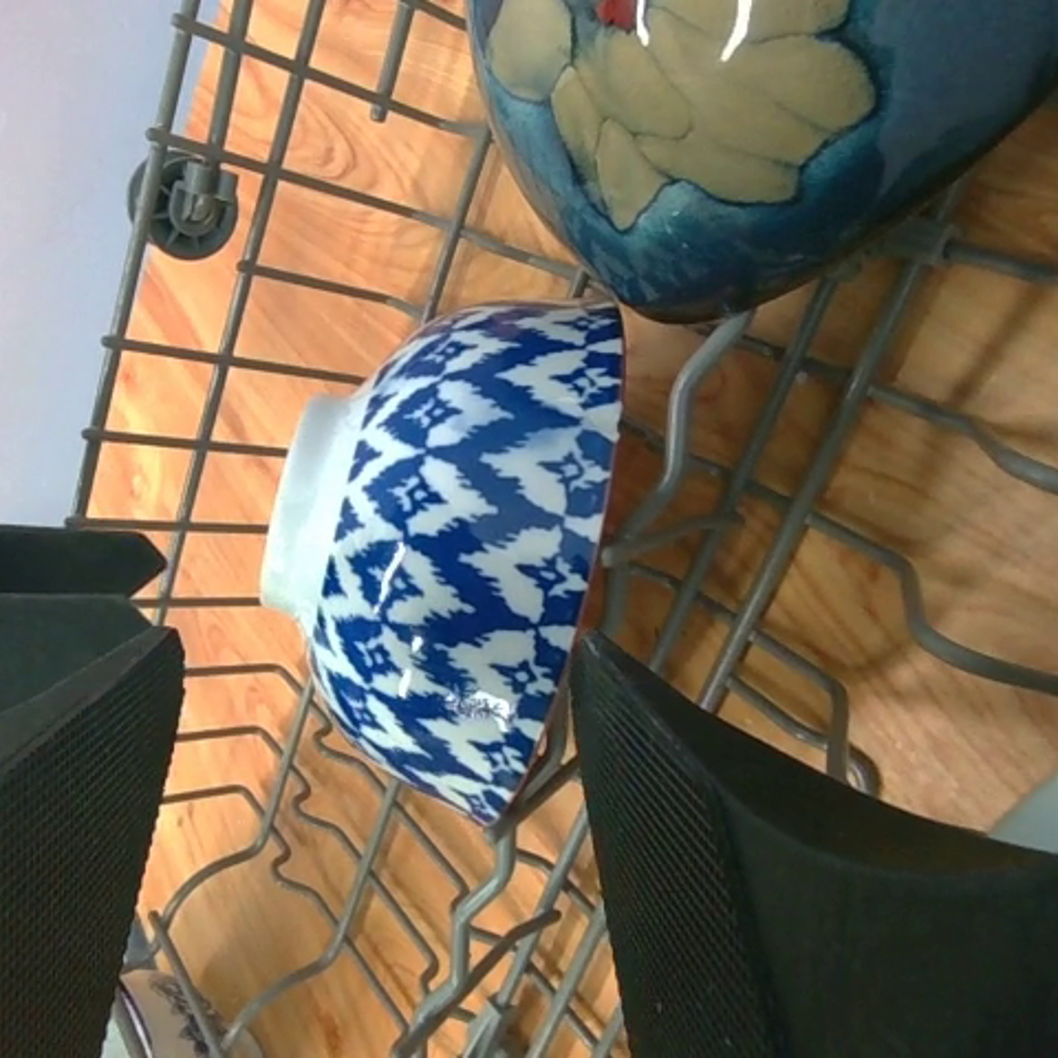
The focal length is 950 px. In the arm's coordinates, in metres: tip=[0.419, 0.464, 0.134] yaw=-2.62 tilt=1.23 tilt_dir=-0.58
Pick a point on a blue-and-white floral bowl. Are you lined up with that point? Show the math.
Blue-and-white floral bowl: at (444, 490)
Where the gripper would land if it went straight down: (458, 648)
Error right in the picture: about 0.000 m
Error up in the picture: about 0.026 m
Picture right, in the arm's axes = (cos(yaw), sin(yaw)) = (cos(-2.62), sin(-2.62)) = (-0.867, -0.498)
Picture up, in the arm's axes = (-sin(yaw), cos(yaw)) = (0.498, -0.867)
Move = error right * picture right + error up * picture up = 0.000 * (-0.867, -0.498) + 0.026 * (0.498, -0.867) = (0.013, -0.023) m
Target = tip + move = (0.419, 0.464) + (0.013, -0.023) = (0.432, 0.441) m
Distance to move = sqrt(0.013^2 + (-0.023)^2) = 0.026 m
Lined up (within 0.02 m)? 0.026 >= 0.02, so no
